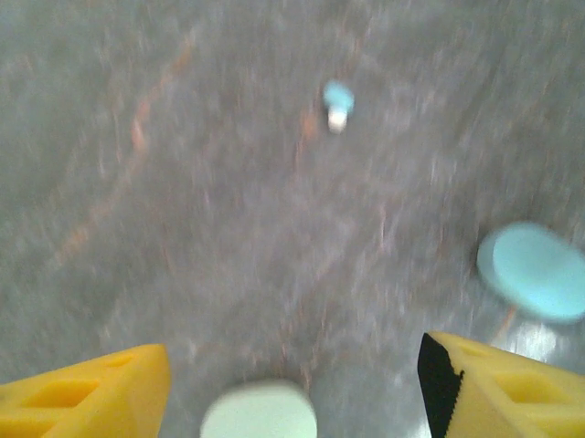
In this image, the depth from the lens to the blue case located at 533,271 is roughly 0.194 metres.
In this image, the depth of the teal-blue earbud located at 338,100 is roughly 0.225 metres.
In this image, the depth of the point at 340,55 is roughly 0.245 metres.
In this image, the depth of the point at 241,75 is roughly 0.243 metres.
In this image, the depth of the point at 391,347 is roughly 0.210 metres.
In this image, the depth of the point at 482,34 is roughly 0.247 metres.
